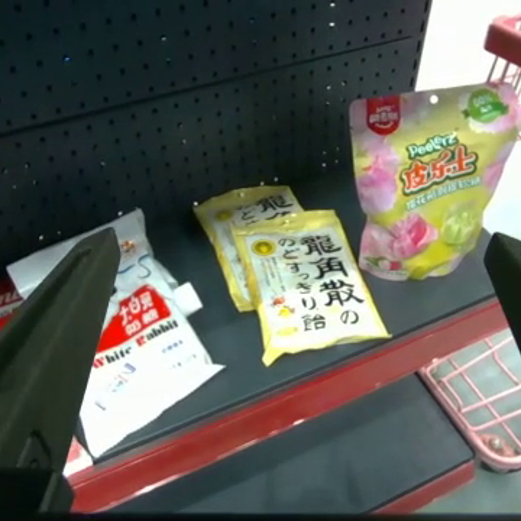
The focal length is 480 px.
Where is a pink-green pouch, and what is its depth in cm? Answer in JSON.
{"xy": [434, 183], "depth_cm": 48.3}
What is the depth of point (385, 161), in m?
0.462
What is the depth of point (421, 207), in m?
0.493
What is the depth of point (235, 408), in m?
0.448
